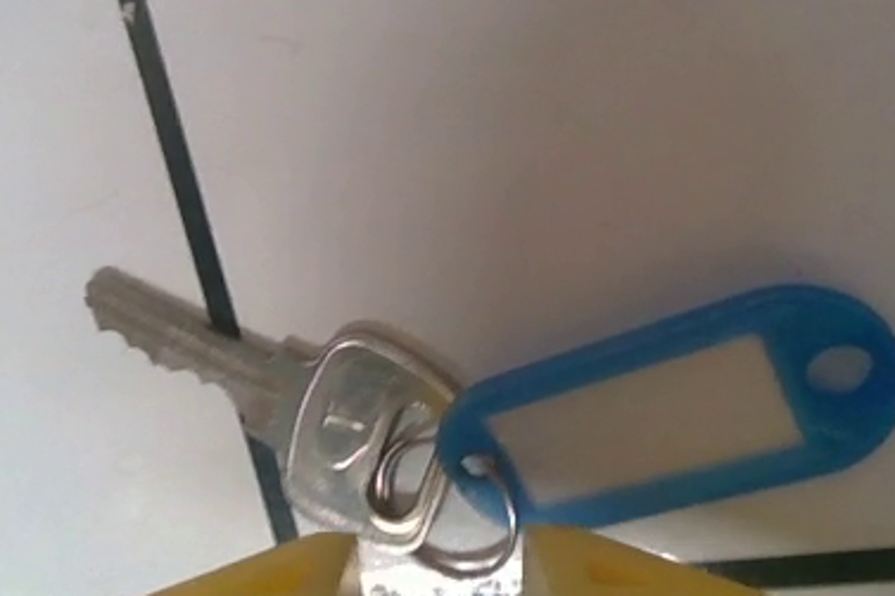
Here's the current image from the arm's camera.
Q1. Along the image's horizontal, which way should someone push the blue tag at (763, 388) to move it toward the silver blade, left or right?
A1. Left.

Q2. Which side of the frame, left or right, would you cut away to lose the blue tag at (763, 388) while keeping the silver key at (324, 409)?
A2. Right.

Q3. To slide the silver blade to the horizontal centre of the photo, which way should it move, left or right?
A3. Right.

